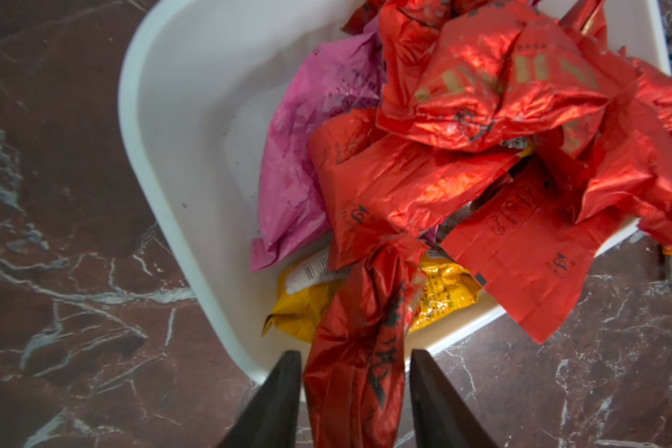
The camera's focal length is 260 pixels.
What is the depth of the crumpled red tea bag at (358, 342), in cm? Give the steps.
Real size ≈ 3.0 cm
Opposite edges: (315, 336), (403, 350)
Size in pixels = sqrt((403 - 315)^2 + (350 - 336)^2) = 89 px
Depth = focal length * real size / size in pixels = 260 * 3.0 / 89 = 8.8 cm
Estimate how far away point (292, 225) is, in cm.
11.5
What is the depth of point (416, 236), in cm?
10.7
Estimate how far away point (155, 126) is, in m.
0.097
